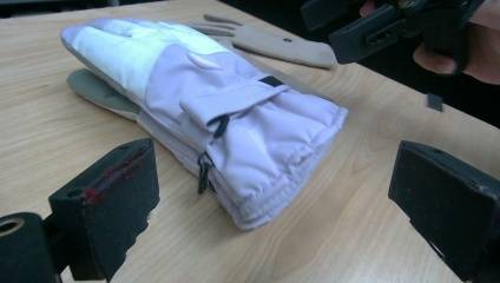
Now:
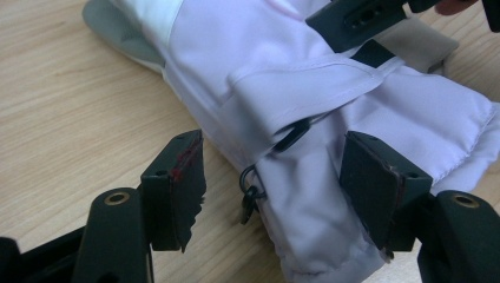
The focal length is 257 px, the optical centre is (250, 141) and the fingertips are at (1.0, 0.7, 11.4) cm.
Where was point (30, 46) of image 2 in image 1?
[17, 102]
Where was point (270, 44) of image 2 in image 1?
[206, 86]
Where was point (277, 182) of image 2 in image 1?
[217, 154]
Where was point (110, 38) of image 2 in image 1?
[92, 96]
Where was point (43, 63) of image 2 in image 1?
[31, 114]
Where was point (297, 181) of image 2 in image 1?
[227, 149]
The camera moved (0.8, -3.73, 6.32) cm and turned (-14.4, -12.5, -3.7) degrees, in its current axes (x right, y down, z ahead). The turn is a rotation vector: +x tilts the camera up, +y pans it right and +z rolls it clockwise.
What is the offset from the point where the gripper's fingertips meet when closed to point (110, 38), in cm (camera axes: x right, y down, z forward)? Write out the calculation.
In image 1: (92, 96)
Lens distortion: small
Without the rotation = (92, 96) rotated by (14.4, 12.5, 3.7) degrees = (157, 25)
Shift in x = 157 - 110 = 47 px
Pixels from centre = 157 - 250 = -93 px
Depth = (focal length * move right - pixels from centre * move ahead) / shift = (257 * 0.8 - (-93) * 6.32) / 47 = (205.6 - (-587.76)) / 47 = 793.36 / 47 = 16.9 cm
Right of the camera ~ -9.3 cm
Down from the camera ~ -6.9 cm
Offset = (right, down, depth) - fingertips = (-9.3, -6.9, 16.9) - (1.0, 0.7, 11.4) = (-10.3, -7.6, 5.5) cm
If I closed now, would that point be between the fingertips? no
